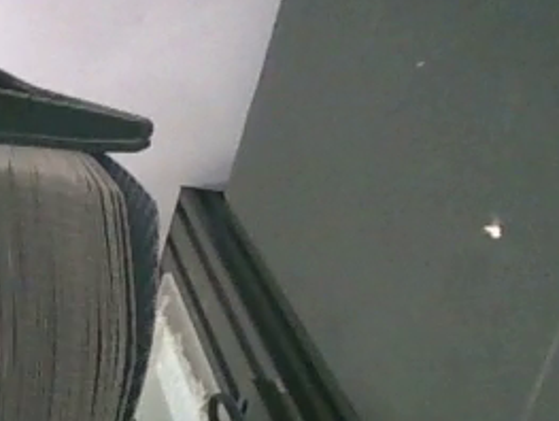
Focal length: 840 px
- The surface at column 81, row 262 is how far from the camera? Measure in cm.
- 11.9 centimeters
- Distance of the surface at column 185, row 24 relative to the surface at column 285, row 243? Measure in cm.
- 19.3 centimeters
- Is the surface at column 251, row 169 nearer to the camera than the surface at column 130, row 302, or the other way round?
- the surface at column 130, row 302
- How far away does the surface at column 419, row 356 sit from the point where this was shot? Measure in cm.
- 34.3 centimeters
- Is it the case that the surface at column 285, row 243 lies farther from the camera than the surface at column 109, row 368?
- yep
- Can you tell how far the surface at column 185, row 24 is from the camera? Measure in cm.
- 57.6 centimeters
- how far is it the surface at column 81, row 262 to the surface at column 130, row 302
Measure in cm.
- 1.0 centimeters
